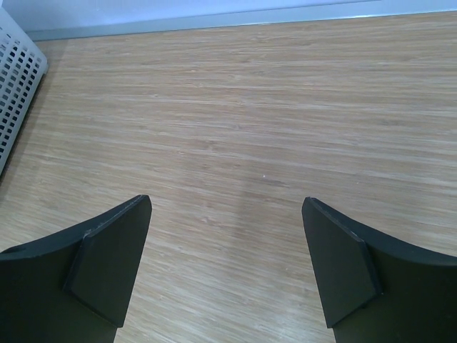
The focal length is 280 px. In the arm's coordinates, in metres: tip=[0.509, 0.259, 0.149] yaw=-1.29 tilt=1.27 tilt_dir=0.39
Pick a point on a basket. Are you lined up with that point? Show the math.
Basket: pixel (23, 62)
Going straight down, the gripper lands at: (273, 237)
Gap right in the image ≈ -0.355 m
Gap up in the image ≈ 0.269 m
Image right, in the arm's axes = (cos(yaw), sin(yaw)) = (cos(-1.29), sin(-1.29)) = (0.277, -0.961)
Image up, in the arm's axes = (-sin(yaw), cos(yaw)) = (0.961, 0.277)
Move = gap right × image right + gap up × image up = -0.355 × (0.277, -0.961) + 0.269 × (0.961, 0.277) = (0.160, 0.416) m
Target = tip + move = (0.509, 0.259) + (0.160, 0.416) = (0.669, 0.675) m
Length of the move = √(0.160² + 0.416²) = 0.446 m
Lined up (within 0.02 m)? 0.446 ≥ 0.02, so no
